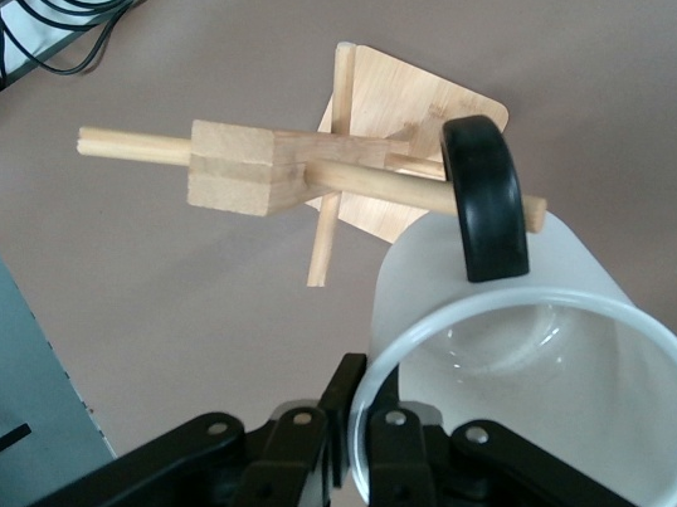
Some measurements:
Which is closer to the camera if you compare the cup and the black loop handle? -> The black loop handle
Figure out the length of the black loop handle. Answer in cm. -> Roughly 4.5 cm
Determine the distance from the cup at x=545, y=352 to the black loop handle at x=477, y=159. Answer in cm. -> Roughly 11.2 cm
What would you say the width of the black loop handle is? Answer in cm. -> Roughly 1.5 cm
